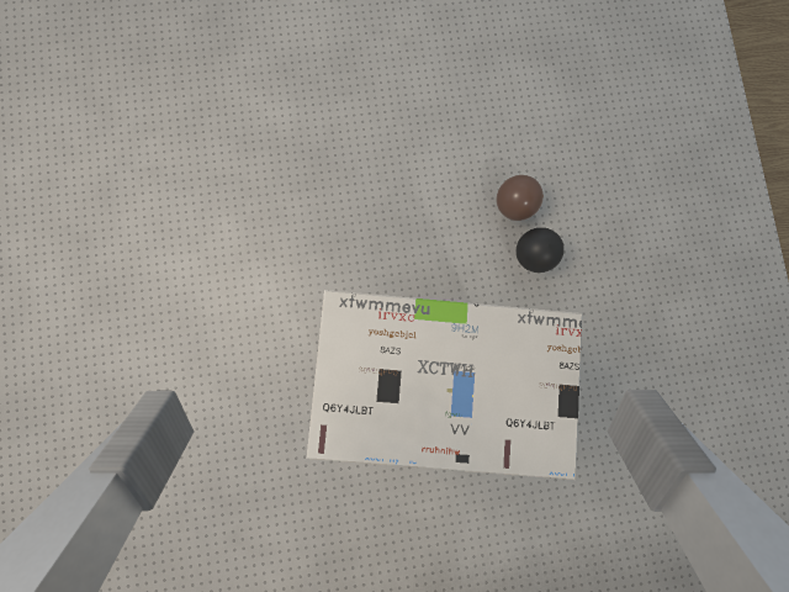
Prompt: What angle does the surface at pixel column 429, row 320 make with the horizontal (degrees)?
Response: 0°

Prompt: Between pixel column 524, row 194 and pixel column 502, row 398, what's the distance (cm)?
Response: 22.4 cm

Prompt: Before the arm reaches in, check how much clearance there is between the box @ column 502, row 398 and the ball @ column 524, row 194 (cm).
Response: 10.2 cm

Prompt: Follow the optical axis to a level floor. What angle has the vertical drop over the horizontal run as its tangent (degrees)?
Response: 84°

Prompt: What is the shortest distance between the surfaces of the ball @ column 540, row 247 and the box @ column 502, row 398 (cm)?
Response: 6.4 cm

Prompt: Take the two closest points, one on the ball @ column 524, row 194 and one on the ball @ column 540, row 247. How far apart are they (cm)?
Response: 1.1 cm

